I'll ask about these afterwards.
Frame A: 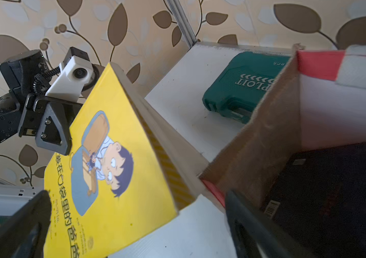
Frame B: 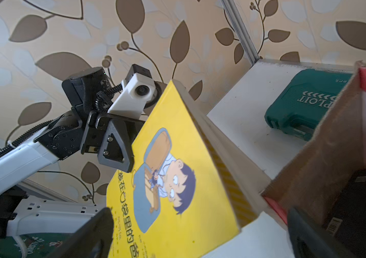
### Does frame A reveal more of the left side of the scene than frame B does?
No.

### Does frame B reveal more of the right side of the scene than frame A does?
No.

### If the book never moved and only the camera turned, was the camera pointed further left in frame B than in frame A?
Yes.

